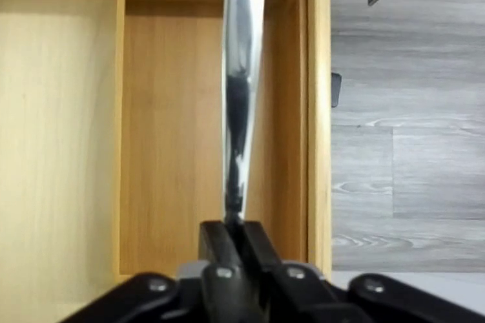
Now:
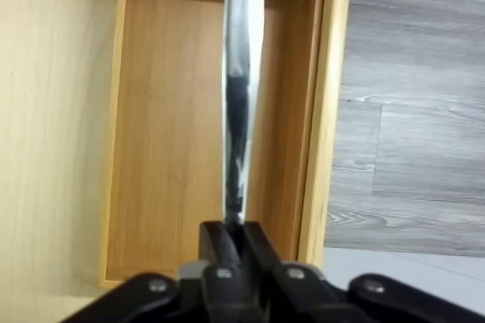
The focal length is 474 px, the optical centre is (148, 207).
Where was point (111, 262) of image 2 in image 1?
[124, 265]
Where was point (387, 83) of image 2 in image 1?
[395, 106]
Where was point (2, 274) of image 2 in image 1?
[21, 284]
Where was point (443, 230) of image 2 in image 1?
[473, 250]
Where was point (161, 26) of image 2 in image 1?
[159, 42]
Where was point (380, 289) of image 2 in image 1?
on the gripper
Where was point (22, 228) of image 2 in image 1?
[38, 238]
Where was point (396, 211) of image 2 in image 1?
[420, 232]
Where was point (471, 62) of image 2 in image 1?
[477, 81]
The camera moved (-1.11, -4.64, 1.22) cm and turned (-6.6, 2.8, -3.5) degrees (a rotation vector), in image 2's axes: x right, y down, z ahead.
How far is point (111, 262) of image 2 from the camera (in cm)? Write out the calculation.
Match in image 1: (124, 265)
Lens distortion: small
Without the rotation = (124, 265) rotated by (6.6, -2.8, 3.5) degrees = (99, 208)
Parallax in y = 208 - 262 = -54 px
Pixels from centre = 208 - 207 = 1 px
Depth = (focal length · move down - pixels from centre · move ahead) / parallax = (474 · (-4.64) - 1 · 1.22) / (-54) = (-2199.36 - 1.22) / (-54) = -2200.58 / (-54) = 40.8 cm
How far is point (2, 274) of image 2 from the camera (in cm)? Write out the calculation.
Match in image 1: (21, 284)
Lens distortion: small
Without the rotation = (21, 284) rotated by (6.6, -2.8, 3.5) degrees = (-5, 221)
Parallax in y = 221 - 274 = -53 px
Pixels from centre = 221 - 207 = 14 px
Depth = (focal length · move down - pixels from centre · move ahead) / parallax = (474 · (-4.64) - 14 · 1.22) / (-53) = (-2199.36 - 17.08) / (-53) = -2216.44 / (-53) = 41.8 cm
